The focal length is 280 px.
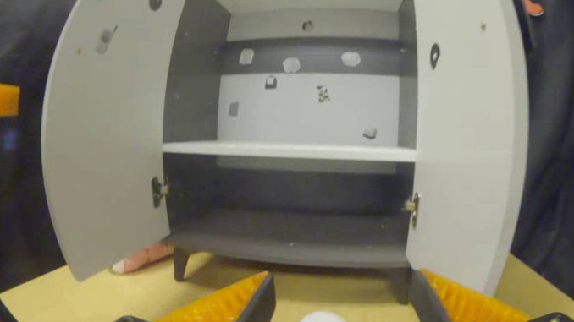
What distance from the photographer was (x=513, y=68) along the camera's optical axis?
13.3cm

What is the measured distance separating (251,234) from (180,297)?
217 millimetres

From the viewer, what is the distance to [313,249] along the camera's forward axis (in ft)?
1.444

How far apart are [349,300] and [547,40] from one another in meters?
1.140

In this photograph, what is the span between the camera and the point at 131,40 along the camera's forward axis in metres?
0.344

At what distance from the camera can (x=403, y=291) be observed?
0.406 metres

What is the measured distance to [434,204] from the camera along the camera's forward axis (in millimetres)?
294

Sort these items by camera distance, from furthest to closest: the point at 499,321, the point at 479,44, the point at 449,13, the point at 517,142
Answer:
the point at 449,13, the point at 479,44, the point at 517,142, the point at 499,321

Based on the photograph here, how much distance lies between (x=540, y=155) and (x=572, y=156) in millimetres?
186

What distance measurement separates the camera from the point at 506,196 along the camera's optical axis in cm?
14.3

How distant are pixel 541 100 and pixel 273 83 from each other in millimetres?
900

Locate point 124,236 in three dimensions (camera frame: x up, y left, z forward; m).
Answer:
(-0.130, 0.264, 0.359)

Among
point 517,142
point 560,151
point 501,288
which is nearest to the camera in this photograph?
point 517,142

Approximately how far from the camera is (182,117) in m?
0.571

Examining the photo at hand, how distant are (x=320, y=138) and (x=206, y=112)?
1.047 ft

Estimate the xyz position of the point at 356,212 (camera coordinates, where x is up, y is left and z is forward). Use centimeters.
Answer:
(-14.3, -16.7, 63.0)

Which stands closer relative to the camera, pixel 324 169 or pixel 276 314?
pixel 276 314

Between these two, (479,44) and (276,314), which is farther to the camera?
(276,314)

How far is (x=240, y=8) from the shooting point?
2.222 ft

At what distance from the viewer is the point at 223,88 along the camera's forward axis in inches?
30.00

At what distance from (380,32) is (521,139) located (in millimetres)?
652

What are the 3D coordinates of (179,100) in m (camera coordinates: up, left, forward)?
(0.146, 0.241, 0.553)

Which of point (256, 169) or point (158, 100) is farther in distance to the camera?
point (256, 169)
